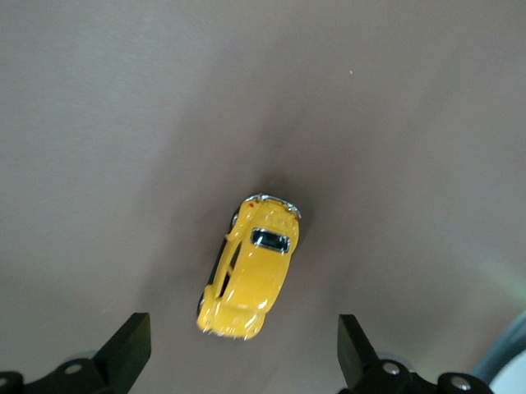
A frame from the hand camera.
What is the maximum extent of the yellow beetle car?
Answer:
Roughly 0.102 meters.
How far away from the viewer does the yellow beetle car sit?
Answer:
Roughly 0.200 meters.
